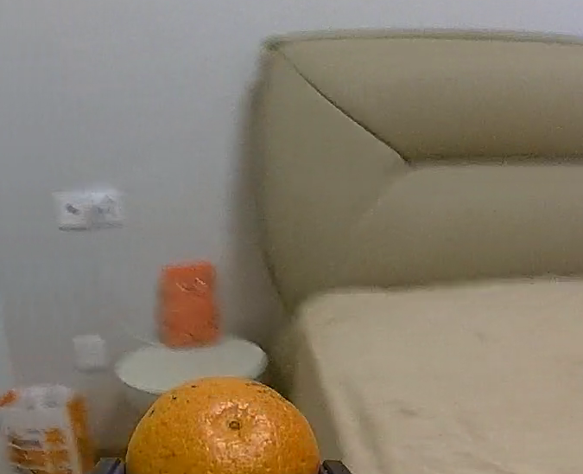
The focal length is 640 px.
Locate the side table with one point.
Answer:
(193, 365)

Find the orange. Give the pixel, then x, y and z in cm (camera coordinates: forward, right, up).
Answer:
(220, 469), at (12.0, -1.3, -4.5)

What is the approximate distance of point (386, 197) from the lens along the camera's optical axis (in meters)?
1.43

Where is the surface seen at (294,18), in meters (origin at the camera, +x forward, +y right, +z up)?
(1.522, 0.017, 0.537)

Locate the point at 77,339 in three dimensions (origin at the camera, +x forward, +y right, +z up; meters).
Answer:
(1.660, -0.578, -0.271)

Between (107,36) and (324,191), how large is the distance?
665 mm

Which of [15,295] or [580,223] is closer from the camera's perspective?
[580,223]

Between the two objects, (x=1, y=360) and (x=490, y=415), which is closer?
(x=490, y=415)

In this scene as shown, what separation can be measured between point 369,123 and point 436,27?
1.157 feet

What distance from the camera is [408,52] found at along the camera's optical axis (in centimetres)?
142.5

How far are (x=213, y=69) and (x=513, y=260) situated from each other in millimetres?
843

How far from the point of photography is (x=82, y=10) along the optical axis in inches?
58.77

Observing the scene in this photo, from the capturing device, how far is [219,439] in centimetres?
12.3

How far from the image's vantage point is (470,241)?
1428mm

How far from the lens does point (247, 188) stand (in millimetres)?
1605

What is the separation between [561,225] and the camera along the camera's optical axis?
1.45 m

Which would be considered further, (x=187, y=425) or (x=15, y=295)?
(x=15, y=295)

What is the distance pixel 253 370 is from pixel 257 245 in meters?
0.34

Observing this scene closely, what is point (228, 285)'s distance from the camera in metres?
1.65
